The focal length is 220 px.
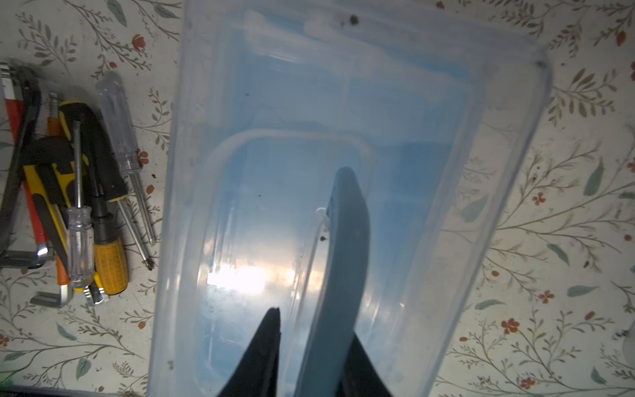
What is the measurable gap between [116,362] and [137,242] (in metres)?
0.15

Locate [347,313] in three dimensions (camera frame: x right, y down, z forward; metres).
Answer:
(0.012, 0.032, 0.064)

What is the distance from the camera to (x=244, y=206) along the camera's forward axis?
21.7 centimetres

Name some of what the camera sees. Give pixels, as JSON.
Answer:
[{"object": "blue handle", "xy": [346, 240]}]

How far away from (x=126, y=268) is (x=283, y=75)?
24.1cm

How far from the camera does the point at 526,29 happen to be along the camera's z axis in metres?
0.19

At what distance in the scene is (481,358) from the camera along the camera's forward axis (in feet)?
0.82

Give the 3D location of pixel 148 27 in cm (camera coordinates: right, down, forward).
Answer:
(-13.5, -13.4, 19.1)

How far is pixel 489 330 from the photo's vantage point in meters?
0.24

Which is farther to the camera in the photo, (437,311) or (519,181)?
(437,311)

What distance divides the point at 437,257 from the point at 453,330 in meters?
0.09

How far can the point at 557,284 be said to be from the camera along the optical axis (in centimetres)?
23.1

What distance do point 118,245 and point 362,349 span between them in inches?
9.92

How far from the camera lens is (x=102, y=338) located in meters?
0.26

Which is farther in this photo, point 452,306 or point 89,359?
point 89,359

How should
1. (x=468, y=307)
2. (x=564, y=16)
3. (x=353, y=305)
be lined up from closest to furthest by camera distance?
(x=353, y=305), (x=564, y=16), (x=468, y=307)

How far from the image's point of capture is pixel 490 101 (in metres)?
0.20

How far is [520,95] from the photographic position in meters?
0.20
